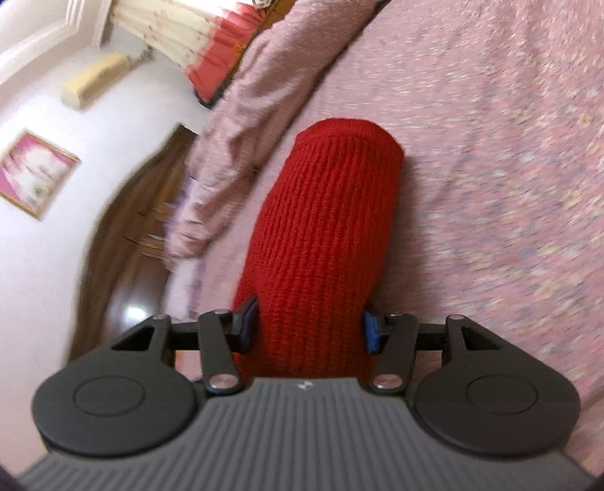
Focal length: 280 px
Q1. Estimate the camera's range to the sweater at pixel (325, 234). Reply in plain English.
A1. The photo places the sweater at pixel (325, 234) at a depth of 0.13 m.

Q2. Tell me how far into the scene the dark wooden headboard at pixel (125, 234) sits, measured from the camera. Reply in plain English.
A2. From the viewpoint of this photo, the dark wooden headboard at pixel (125, 234) is 1.44 m away.

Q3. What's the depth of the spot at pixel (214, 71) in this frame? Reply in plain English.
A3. The spot at pixel (214, 71) appears at a camera distance of 2.23 m.

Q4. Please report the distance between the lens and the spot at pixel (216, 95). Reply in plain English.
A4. The spot at pixel (216, 95) sits 2.35 m from the camera.

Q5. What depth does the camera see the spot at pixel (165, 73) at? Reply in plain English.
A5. The camera's distance to the spot at pixel (165, 73) comes out to 2.35 m.

